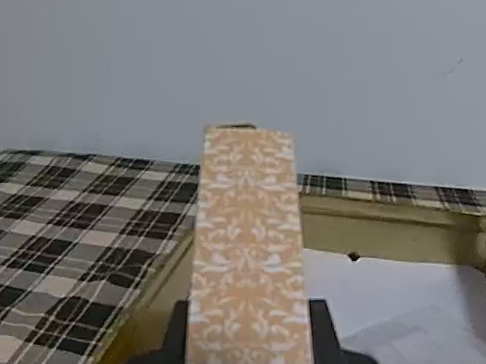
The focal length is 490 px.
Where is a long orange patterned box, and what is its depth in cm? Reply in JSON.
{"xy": [248, 354], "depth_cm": 9.0}
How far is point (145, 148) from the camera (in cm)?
52.6
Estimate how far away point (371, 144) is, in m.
0.485
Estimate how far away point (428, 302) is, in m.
0.284
